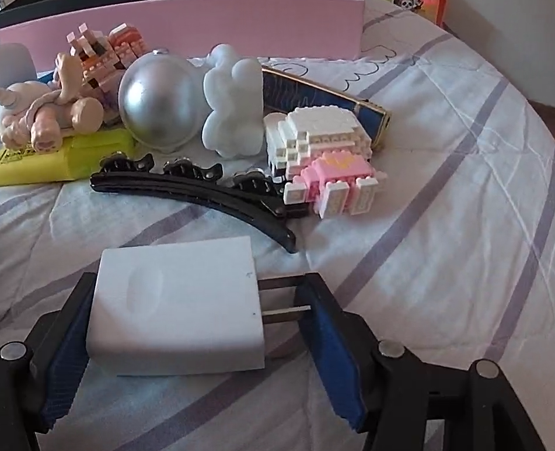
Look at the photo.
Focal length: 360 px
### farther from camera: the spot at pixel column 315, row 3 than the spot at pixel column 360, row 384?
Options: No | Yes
Yes

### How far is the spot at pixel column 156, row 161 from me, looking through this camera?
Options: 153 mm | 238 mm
153 mm

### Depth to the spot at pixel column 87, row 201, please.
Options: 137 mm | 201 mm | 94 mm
137 mm

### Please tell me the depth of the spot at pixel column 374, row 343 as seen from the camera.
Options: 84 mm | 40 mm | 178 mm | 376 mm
84 mm

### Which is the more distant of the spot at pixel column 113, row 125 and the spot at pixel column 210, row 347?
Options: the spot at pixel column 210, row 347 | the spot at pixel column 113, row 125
the spot at pixel column 113, row 125

